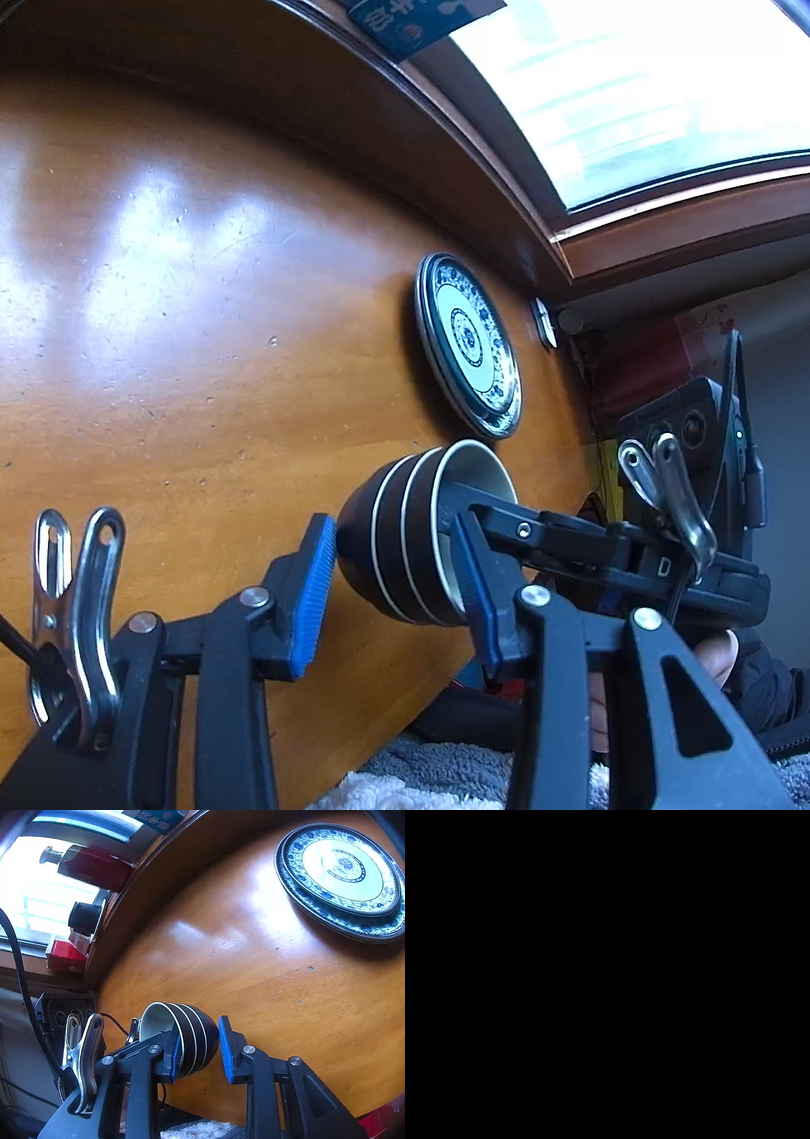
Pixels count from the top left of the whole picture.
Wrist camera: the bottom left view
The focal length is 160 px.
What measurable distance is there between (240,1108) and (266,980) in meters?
0.147

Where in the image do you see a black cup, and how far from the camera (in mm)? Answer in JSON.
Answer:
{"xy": [83, 916], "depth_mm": 311}

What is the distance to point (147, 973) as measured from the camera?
298 millimetres

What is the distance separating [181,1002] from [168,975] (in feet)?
0.180

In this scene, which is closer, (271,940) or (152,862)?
(271,940)

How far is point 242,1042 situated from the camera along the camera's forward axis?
8.9cm

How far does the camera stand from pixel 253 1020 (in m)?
0.149

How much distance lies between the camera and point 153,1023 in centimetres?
13.9

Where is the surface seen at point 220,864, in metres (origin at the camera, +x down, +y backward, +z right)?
(-0.188, -0.204, 0.028)

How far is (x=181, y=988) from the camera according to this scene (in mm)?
225

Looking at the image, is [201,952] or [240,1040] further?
[201,952]

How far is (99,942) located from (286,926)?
1.544 ft

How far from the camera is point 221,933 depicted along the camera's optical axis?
0.620 feet

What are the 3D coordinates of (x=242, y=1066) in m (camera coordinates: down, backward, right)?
(0.047, -0.071, 0.020)

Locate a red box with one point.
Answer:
(66, 956)

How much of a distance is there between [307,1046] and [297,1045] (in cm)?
1.0

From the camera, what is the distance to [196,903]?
227 millimetres

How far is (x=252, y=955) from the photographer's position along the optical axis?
0.159 m

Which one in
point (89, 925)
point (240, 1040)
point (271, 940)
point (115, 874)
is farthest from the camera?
point (89, 925)

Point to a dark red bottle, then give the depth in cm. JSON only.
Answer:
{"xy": [93, 870], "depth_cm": 19.4}
